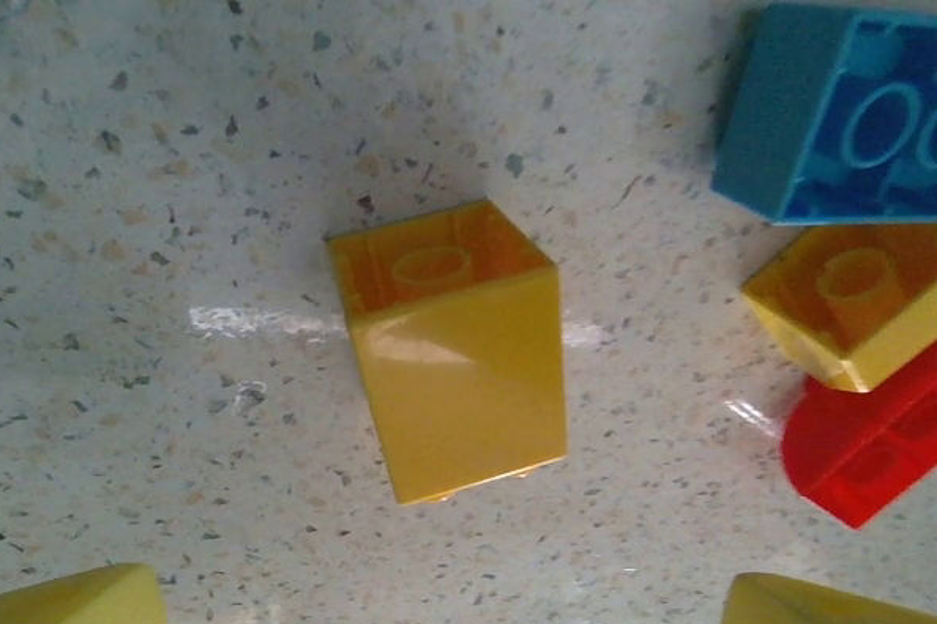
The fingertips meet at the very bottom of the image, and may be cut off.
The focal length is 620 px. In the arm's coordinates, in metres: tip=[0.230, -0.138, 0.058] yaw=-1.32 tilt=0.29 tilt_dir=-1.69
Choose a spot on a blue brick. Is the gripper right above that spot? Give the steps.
Blue brick: pixel (830, 141)
Where the gripper would land: (412, 515)
Error right in the image ≈ 0.073 m
Error up in the image ≈ 0.057 m
Image right, in the arm's axes = (cos(yaw), sin(yaw)) = (cos(-1.32), sin(-1.32)) = (0.248, -0.969)
Image up, in the arm's axes = (-sin(yaw), cos(yaw)) = (0.969, 0.248)
Move = error right × image right + error up × image up = 0.073 × (0.248, -0.969) + 0.057 × (0.969, 0.248) = (0.073, -0.057) m
Goal = tip + move = (0.230, -0.138) + (0.073, -0.057) = (0.303, -0.195) m
Distance to move = √(0.073² + (-0.057)²) = 0.093 m
Lined up (within 0.02 m)? 0.093 ≥ 0.02, so no
